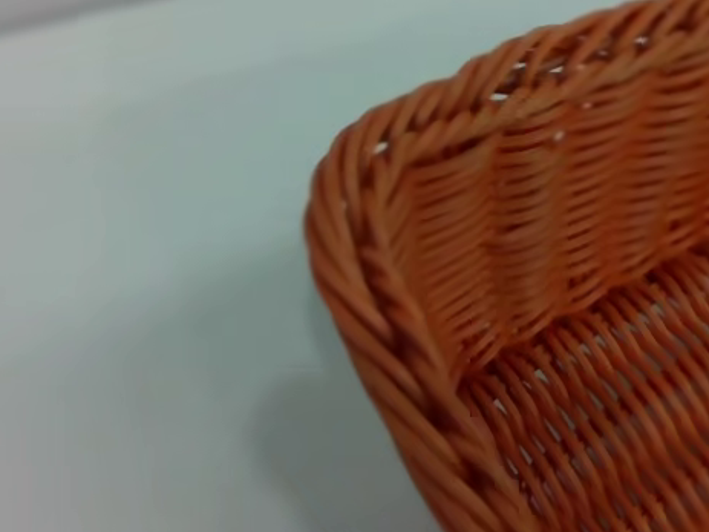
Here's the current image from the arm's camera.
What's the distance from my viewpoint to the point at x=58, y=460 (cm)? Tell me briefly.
32.1 cm, roughly.
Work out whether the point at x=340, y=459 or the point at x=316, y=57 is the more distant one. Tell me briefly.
The point at x=316, y=57 is deeper.
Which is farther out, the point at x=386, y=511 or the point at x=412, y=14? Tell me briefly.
The point at x=412, y=14, by depth.
